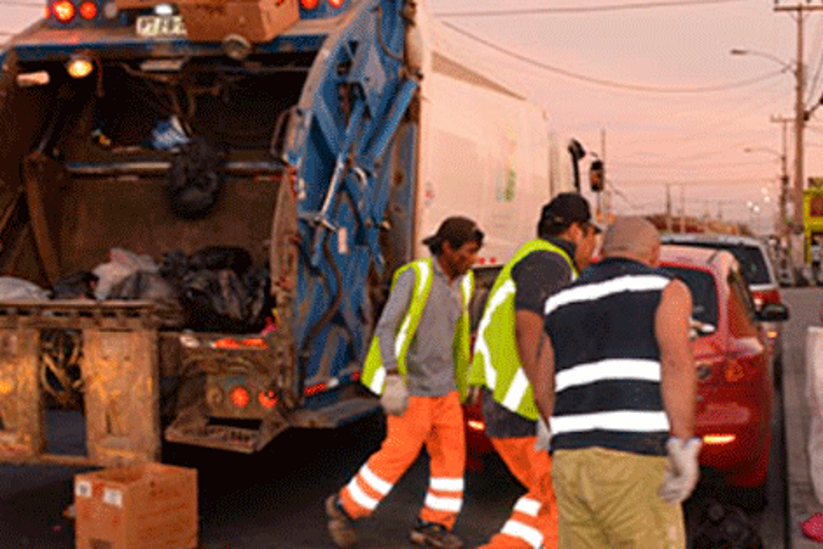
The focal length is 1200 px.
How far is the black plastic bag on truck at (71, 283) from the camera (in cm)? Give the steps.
Edge pixels: (49, 288), (94, 287)
Physical span ~ 27.3 cm
Span in pixels = sqrt((94 - 49)**2 + (288 - 287)**2) = 45 px
Depth = focal length * physical span / span in pixels = 1200 * 27.3 / 45 = 728.0 cm
